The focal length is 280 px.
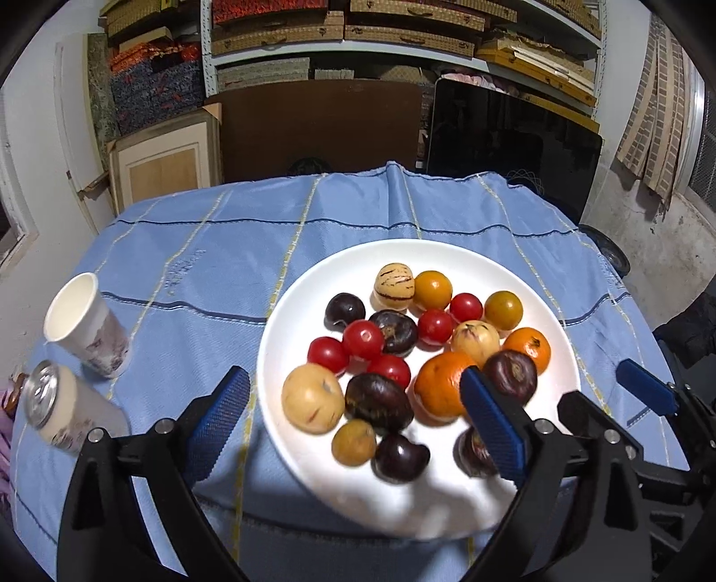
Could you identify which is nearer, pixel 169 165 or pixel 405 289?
pixel 405 289

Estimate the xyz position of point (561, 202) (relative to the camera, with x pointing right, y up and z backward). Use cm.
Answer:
(108.0, 48.0, -106.7)

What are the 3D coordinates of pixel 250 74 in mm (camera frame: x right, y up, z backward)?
(-423, 902, -795)

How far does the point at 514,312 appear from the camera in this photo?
0.207 metres

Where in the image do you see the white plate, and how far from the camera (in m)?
(477, 277), 0.257 m

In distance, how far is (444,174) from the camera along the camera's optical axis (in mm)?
1045

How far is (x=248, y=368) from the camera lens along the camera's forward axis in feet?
0.676

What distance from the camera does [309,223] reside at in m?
0.347

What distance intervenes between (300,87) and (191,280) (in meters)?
0.975

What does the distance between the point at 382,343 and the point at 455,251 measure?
13.9cm

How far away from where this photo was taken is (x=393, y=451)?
139 mm

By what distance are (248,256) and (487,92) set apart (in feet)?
3.592

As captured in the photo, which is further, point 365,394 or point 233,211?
point 233,211

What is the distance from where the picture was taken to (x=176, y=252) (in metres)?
0.305

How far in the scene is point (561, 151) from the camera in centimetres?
89.0

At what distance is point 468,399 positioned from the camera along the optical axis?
10.0 cm

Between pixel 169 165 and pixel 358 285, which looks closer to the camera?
pixel 358 285

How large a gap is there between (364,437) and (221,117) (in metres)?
1.205

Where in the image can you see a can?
(62,411)
